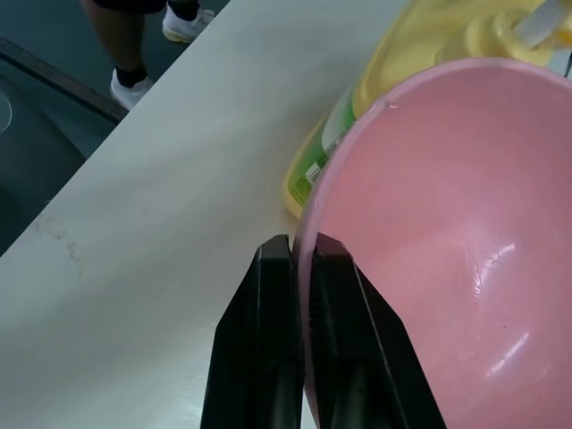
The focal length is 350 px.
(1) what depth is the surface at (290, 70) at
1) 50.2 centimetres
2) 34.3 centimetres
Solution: 2
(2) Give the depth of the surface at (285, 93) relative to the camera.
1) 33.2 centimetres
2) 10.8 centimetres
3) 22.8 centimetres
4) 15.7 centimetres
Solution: 1
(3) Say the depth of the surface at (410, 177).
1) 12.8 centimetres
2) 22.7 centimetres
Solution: 1
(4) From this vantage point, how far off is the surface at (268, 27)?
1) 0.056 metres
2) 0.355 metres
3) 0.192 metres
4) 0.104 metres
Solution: 2
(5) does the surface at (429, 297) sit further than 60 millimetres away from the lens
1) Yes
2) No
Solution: 1
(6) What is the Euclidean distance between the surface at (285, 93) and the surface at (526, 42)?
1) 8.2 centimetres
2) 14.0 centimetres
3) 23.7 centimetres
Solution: 3
